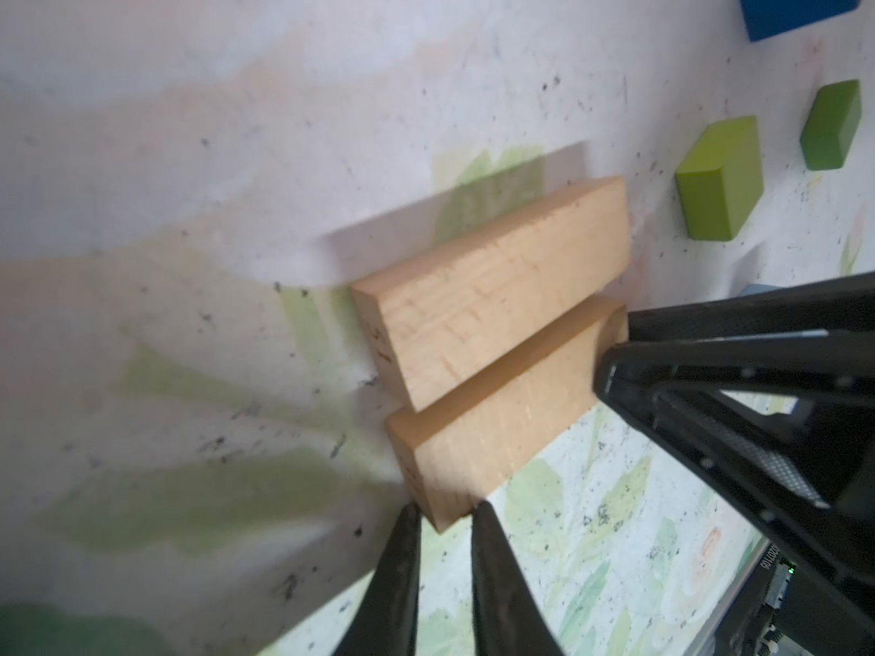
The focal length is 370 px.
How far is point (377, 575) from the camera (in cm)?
7.1
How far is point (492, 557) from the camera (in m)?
0.07
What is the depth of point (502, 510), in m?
0.12
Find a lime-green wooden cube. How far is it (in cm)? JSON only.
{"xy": [721, 169], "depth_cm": 12.4}
